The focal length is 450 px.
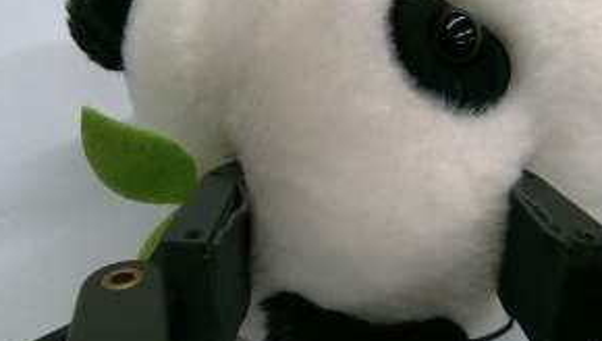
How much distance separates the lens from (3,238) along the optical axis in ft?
0.45

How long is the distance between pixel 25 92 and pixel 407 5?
148 mm

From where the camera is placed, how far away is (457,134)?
3.09 inches

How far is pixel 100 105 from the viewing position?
0.562ft

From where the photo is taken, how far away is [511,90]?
0.267 feet

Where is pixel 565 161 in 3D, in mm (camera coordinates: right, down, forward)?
(52, -2, 85)

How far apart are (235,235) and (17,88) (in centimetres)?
13.3

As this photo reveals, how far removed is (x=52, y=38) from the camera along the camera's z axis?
0.603 ft

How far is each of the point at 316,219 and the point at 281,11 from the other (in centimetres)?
3.7

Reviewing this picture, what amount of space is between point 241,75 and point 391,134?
0.03 meters

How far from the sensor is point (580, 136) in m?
0.08

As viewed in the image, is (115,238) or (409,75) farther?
(115,238)

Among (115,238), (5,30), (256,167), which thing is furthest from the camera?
(5,30)

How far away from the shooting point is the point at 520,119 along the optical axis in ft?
0.27

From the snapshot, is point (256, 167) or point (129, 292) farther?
point (256, 167)

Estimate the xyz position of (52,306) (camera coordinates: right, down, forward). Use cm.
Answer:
(-6.9, 3.8, 13.0)

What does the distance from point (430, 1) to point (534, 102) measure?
2.7 centimetres

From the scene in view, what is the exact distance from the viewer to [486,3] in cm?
7.9

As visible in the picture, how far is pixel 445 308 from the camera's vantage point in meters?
0.09

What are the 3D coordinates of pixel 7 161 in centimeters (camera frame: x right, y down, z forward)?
(-9.5, -0.3, 15.2)

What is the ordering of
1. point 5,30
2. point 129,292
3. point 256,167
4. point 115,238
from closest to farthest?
point 129,292
point 256,167
point 115,238
point 5,30

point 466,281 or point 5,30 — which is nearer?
point 466,281

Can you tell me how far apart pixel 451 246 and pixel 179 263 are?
47 mm
